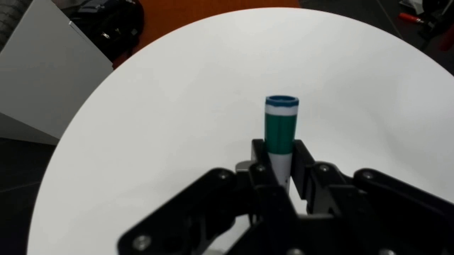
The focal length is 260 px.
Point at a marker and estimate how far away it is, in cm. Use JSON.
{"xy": [281, 105], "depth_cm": 14.8}
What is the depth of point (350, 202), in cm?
9.5
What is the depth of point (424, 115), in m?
0.32
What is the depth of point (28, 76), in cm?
91.5
